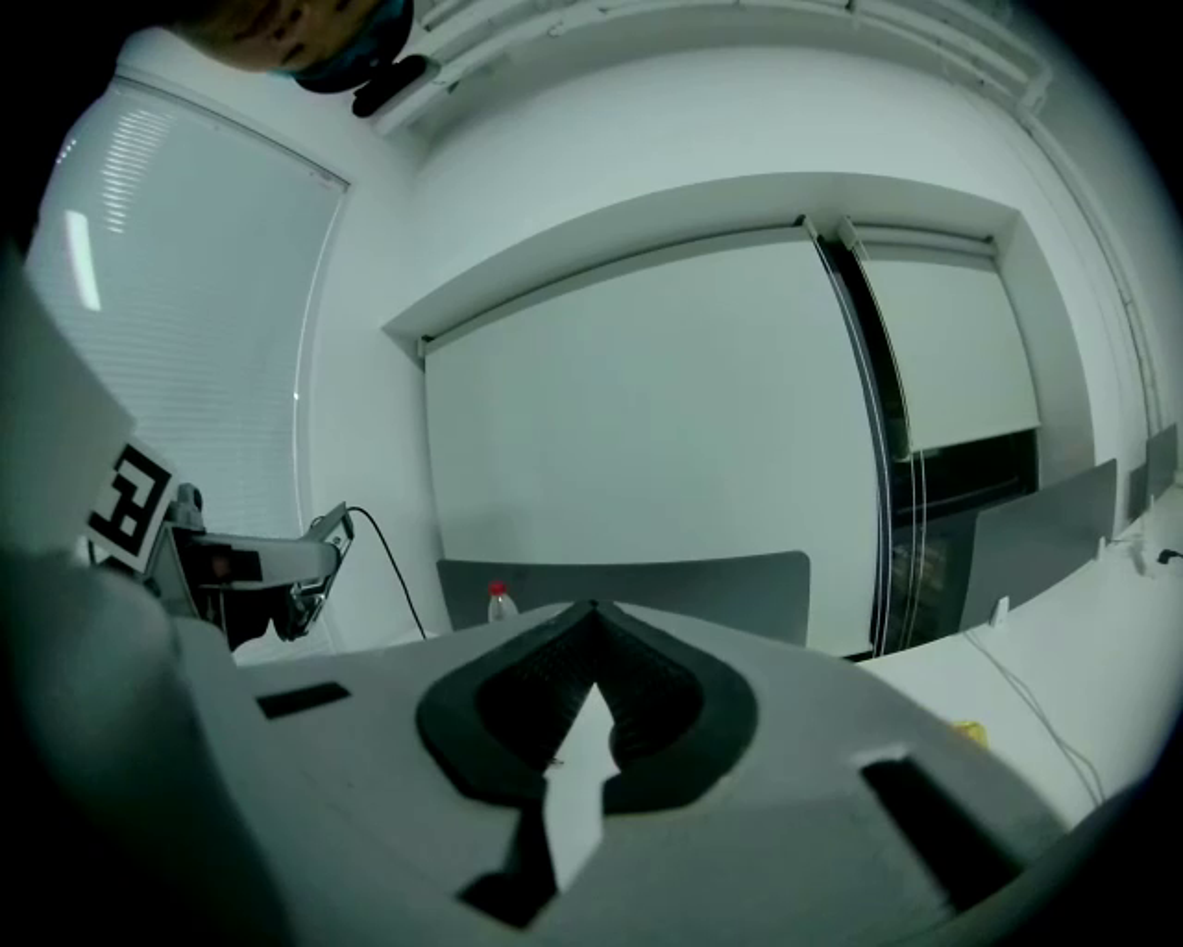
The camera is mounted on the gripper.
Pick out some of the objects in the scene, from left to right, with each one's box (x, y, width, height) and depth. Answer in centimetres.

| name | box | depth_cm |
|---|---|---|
| whiteboard | [427, 229, 451, 426] | 59.2 |
| gray desk divider panel | [438, 551, 372, 95] | 38.1 |
| small white bottle | [488, 581, 31, 42] | 50.4 |

